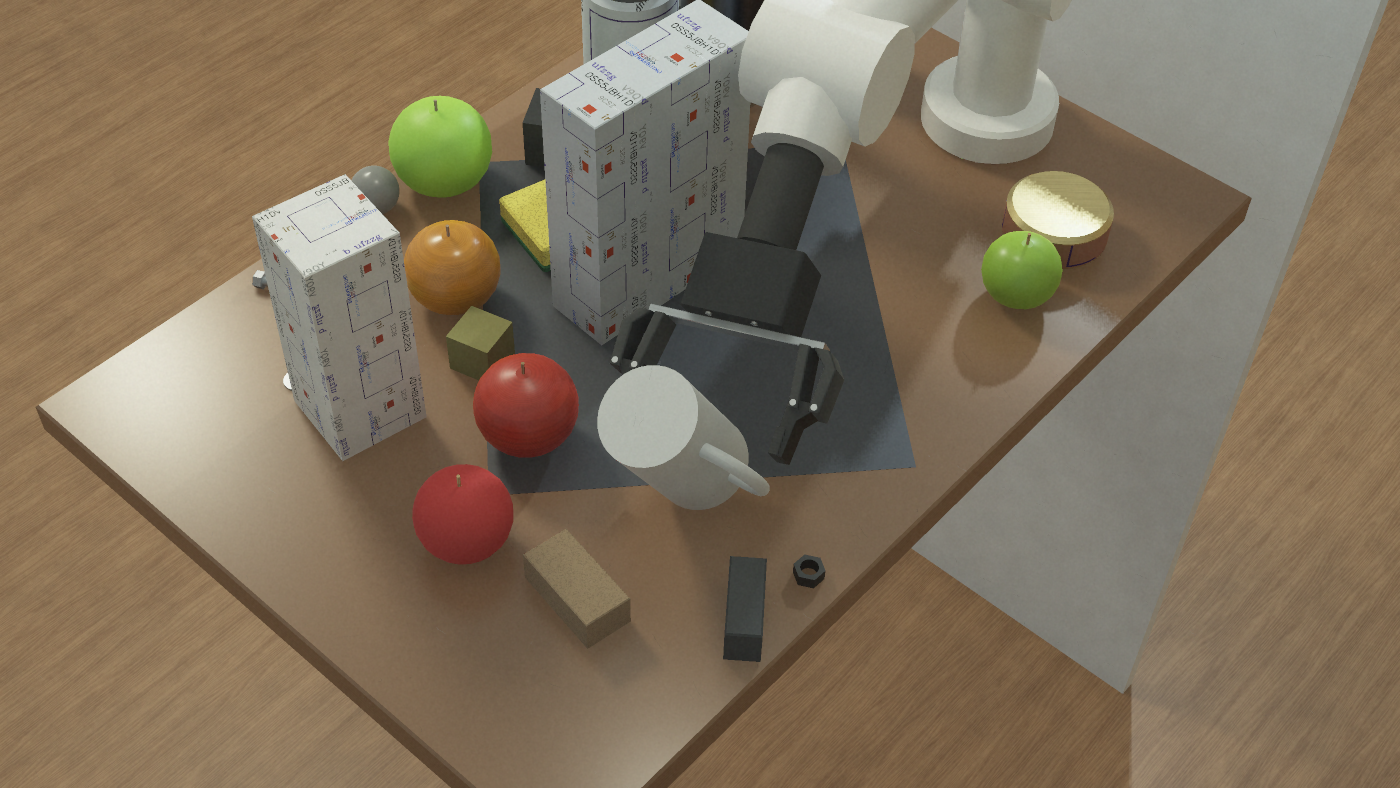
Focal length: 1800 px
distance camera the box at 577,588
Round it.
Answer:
about 1.2 m
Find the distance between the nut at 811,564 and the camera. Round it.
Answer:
about 1.2 m
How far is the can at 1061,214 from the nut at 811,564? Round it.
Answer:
about 0.4 m
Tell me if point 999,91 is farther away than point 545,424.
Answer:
yes
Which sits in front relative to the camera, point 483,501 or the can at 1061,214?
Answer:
point 483,501
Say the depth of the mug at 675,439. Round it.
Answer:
about 1.1 m
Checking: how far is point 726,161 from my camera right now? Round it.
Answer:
about 1.3 m
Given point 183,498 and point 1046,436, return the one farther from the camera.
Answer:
point 1046,436
